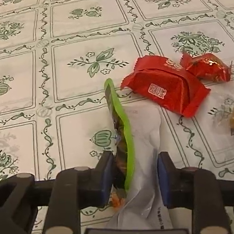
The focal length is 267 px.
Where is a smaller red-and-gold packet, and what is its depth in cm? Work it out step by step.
Pixel: (208, 66)
Edges: (205, 53), (205, 80)
Size in the image = 80 − 53 = 27 px
True size ≈ 2.3 cm
Depth = focal length × true size / size in the image = 267 × 2.3 / 27 = 22.7 cm
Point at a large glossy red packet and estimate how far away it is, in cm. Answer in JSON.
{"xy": [164, 91], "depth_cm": 19.9}
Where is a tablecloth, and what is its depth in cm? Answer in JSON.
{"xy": [2, 66], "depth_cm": 23.9}
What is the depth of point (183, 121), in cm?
19.6
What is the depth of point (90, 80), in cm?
22.6
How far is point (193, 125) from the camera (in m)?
0.193
